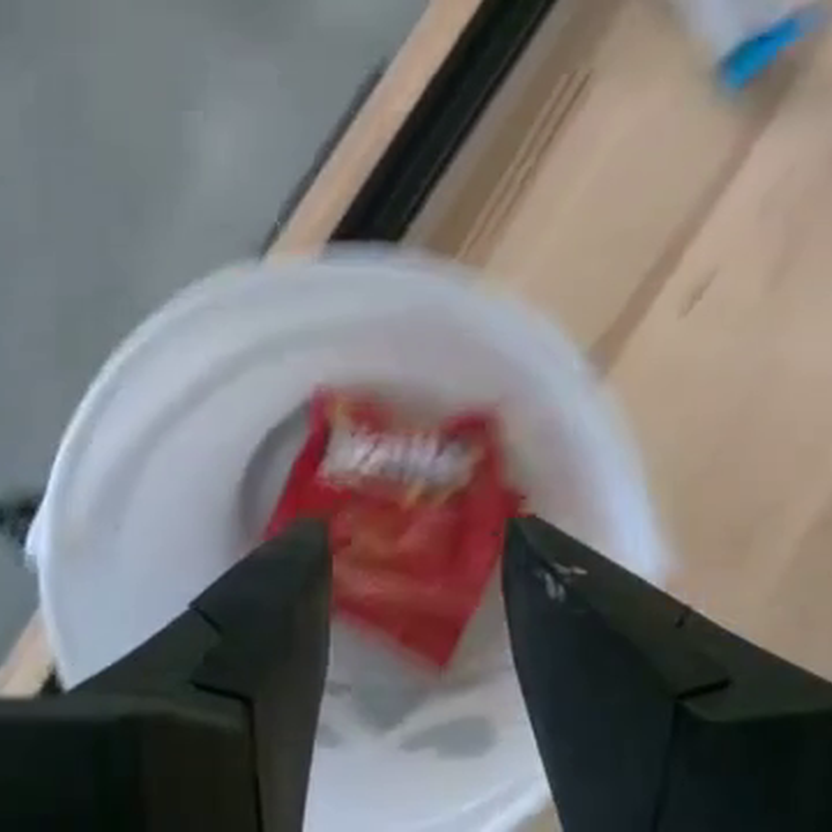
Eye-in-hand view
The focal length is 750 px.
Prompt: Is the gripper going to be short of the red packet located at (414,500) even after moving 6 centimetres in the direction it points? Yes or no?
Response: yes

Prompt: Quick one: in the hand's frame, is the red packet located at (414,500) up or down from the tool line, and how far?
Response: down by 5.2 centimetres

